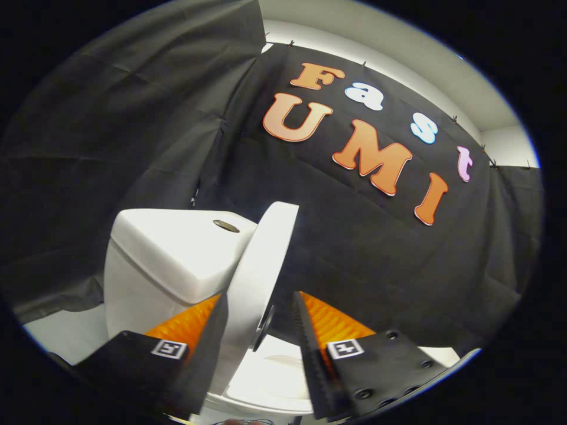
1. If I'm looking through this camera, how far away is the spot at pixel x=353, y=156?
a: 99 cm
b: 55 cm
a
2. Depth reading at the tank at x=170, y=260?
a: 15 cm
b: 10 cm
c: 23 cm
a
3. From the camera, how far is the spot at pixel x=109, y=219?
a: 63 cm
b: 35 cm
a
